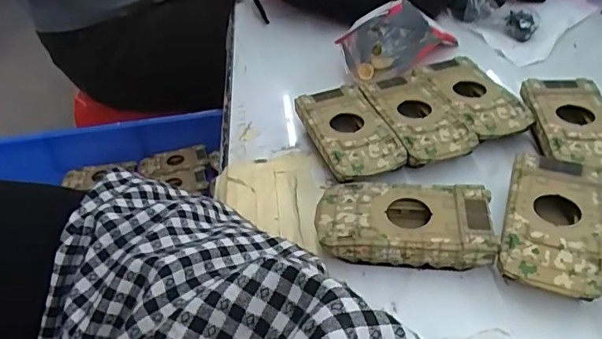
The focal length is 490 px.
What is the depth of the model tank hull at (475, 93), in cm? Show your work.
Edge pixels: (417, 69), (533, 121)
Real size ~ 9.8 cm
Size in the image = sqrt((533 - 417)**2 + (121 - 69)**2) = 127 px
Depth = focal length * real size / size in the image = 490 * 9.8 / 127 = 37.8 cm
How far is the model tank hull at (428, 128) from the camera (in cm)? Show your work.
Edge pixels: (359, 84), (478, 143)
Real size ~ 9.7 cm
Size in the image = sqrt((478 - 359)**2 + (143 - 84)**2) = 133 px
Depth = focal length * real size / size in the image = 490 * 9.7 / 133 = 35.7 cm
